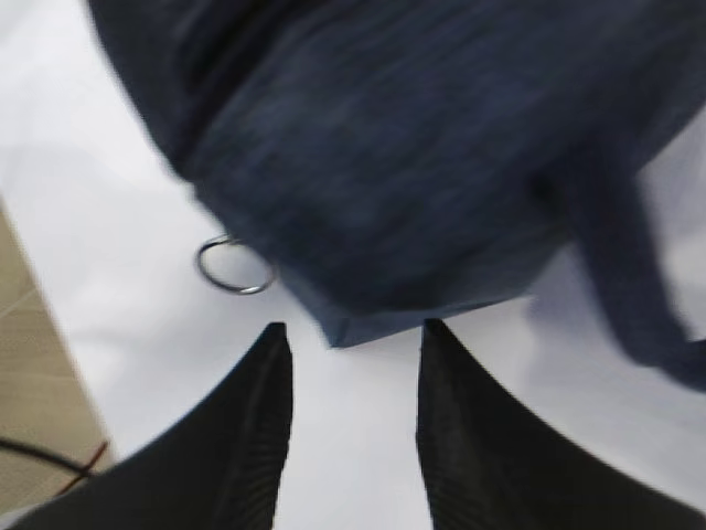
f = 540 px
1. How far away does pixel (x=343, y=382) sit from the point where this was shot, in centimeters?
About 25.0 cm
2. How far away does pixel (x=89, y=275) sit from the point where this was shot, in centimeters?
About 31.1 cm
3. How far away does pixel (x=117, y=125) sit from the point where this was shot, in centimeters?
About 36.1 cm
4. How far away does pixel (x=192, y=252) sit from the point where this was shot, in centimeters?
About 30.2 cm
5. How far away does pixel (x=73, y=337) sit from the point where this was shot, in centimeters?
About 29.5 cm
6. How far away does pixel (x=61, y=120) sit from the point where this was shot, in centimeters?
About 37.4 cm
